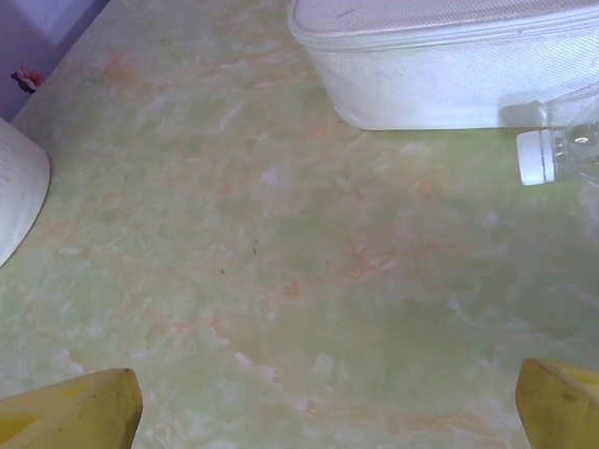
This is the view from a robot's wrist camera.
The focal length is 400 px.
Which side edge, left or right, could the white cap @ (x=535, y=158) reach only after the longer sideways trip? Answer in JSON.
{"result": "left"}

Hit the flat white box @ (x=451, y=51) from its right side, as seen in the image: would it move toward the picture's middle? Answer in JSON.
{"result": "yes"}

